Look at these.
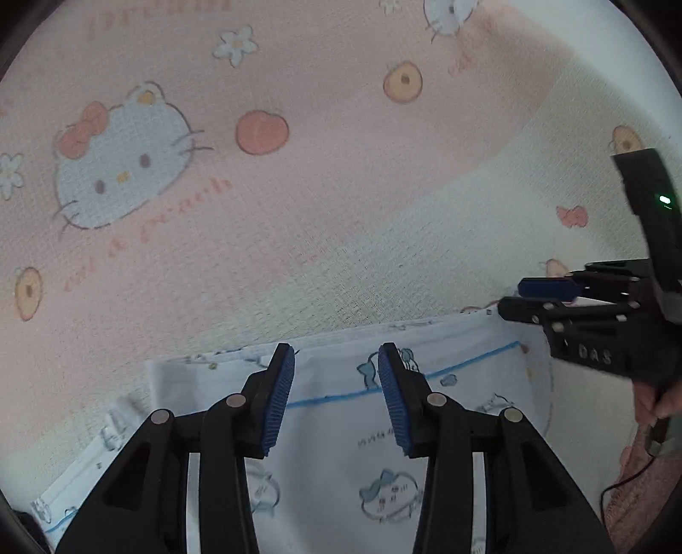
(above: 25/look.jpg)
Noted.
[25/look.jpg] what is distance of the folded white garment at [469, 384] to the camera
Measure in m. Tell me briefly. Maybe 0.153 m.
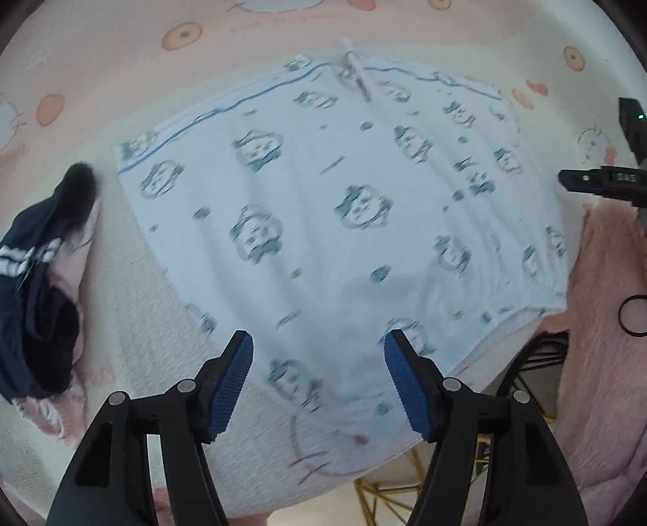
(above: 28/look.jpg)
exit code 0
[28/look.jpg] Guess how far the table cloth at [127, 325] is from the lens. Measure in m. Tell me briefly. That's 0.174 m.
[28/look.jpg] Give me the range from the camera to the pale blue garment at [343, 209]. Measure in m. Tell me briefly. That's 0.218 m.
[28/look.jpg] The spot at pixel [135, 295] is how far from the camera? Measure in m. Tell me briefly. The depth is 0.182 m.
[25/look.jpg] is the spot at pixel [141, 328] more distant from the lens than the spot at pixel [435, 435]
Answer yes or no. yes
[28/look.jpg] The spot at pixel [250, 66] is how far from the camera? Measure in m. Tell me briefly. About 0.275 m.
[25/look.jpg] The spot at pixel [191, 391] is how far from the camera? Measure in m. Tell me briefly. Close to 0.138 m.
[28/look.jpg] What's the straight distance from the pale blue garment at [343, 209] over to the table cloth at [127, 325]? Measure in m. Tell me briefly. ~0.220 m
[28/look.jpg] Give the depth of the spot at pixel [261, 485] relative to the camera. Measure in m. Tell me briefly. Depth: 0.149 m.
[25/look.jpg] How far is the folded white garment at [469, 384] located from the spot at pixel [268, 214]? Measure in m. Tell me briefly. Estimated: 0.199 m.
